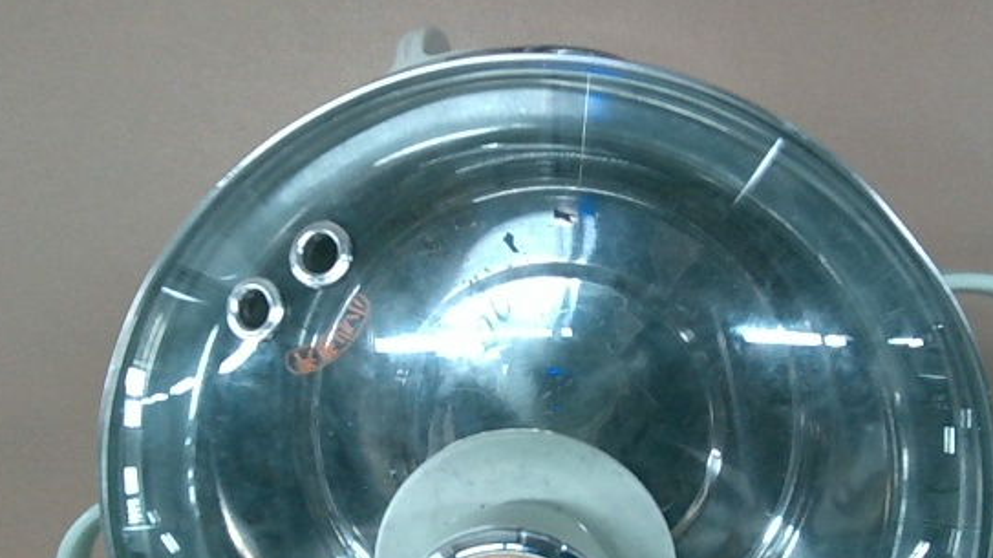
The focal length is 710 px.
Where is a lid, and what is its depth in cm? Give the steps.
Location: (586, 247)
Endpoints: (110, 381), (987, 404)
Size in pixels = √((987 − 110)² + (404 − 381)²) = 877 px
Physical size ≈ 22.6 cm
Distance = focal length × physical size / size in pixels = 710 × 22.6 / 877 = 18.3 cm
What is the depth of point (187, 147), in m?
0.312
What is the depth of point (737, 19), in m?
0.289
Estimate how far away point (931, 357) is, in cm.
17.7
